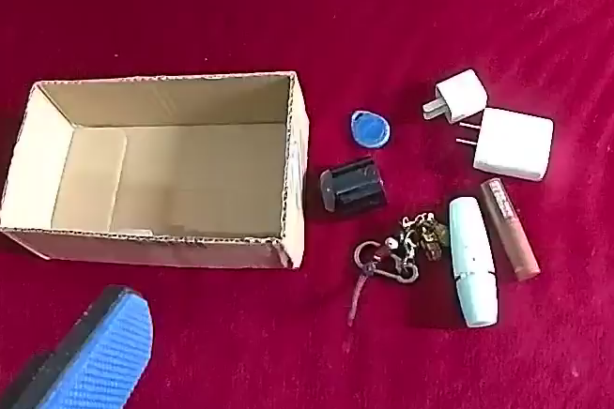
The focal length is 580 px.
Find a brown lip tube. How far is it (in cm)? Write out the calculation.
Position in the image: (510, 217)
Endpoints: (486, 181), (531, 277)
Apparent size = √((531 - 486)² + (277 - 181)²) = 106 px
Actual size ≈ 7.2 cm
Depth = focal length · actual size / apparent size = 580 · 7.2 / 106 = 39.4 cm
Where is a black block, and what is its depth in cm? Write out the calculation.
Position in the image: (353, 191)
Endpoints: (321, 197), (381, 179)
Apparent size = √((381 - 321)² + (197 - 179)²) = 63 px
Actual size ≈ 4.1 cm
Depth = focal length · actual size / apparent size = 580 · 4.1 / 63 = 37.7 cm
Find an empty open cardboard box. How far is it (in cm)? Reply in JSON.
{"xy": [161, 173], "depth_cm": 40.6}
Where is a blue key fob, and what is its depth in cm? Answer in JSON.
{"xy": [369, 128], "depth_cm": 41.8}
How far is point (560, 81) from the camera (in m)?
0.434
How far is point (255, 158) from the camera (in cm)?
40.9
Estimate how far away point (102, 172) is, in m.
0.406
